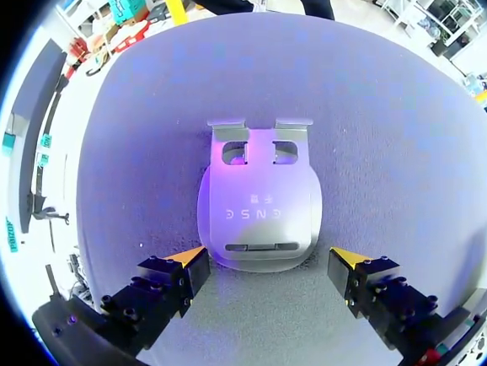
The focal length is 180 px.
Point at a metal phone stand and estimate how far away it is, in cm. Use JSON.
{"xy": [259, 204], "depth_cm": 9.8}
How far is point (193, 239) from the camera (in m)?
0.11
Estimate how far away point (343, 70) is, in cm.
13.3
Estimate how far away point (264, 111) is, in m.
0.12
